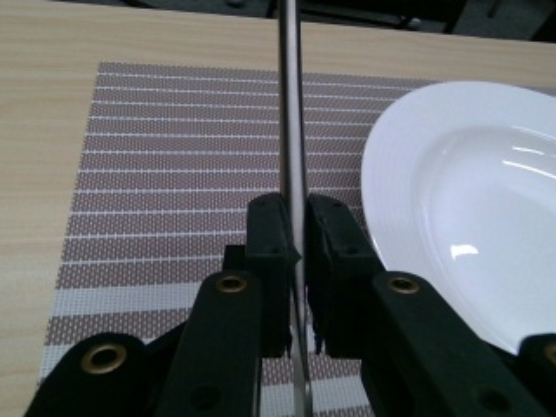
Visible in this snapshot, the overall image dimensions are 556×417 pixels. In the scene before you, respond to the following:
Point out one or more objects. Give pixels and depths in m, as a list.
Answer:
- knife (291,105): 0.110 m
- plate (523,198): 0.223 m

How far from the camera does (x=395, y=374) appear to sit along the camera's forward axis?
69mm

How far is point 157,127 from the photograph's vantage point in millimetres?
209

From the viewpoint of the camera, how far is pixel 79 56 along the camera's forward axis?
230 mm

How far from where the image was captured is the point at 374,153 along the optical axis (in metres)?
0.180

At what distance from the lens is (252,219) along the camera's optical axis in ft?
0.302

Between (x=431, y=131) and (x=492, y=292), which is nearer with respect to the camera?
(x=492, y=292)

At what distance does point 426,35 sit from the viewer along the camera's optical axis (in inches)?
12.94

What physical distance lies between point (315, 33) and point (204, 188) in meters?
0.178

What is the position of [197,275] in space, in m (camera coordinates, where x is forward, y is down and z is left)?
(0.166, 0.030, 0.036)

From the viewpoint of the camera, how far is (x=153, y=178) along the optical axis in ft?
0.624

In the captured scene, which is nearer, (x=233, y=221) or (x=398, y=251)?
(x=398, y=251)

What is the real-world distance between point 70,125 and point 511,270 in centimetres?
24.3

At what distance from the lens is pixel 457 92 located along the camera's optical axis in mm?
224

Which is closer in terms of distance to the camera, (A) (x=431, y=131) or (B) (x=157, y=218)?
(B) (x=157, y=218)

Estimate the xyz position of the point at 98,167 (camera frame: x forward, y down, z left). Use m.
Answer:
(0.187, -0.021, 0.092)

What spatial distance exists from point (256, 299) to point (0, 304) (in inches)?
5.15

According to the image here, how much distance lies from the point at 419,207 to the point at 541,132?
0.105m
